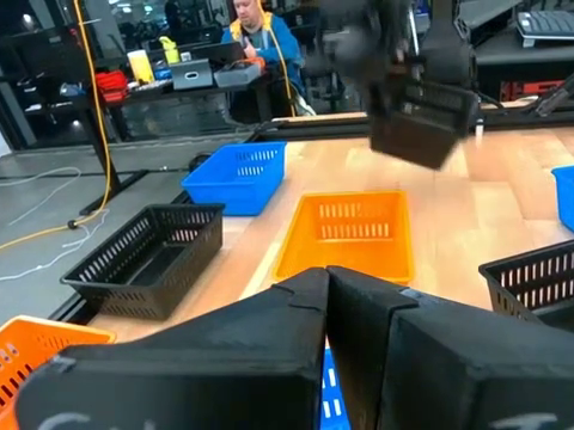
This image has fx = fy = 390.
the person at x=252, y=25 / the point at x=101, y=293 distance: 78.7 inches
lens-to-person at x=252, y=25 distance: 81.1 inches
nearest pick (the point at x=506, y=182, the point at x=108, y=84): the point at x=506, y=182
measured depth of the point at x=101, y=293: 15.0 inches
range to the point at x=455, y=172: 22.9 inches
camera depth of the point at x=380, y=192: 16.6 inches
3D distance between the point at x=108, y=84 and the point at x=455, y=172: 76.4 inches
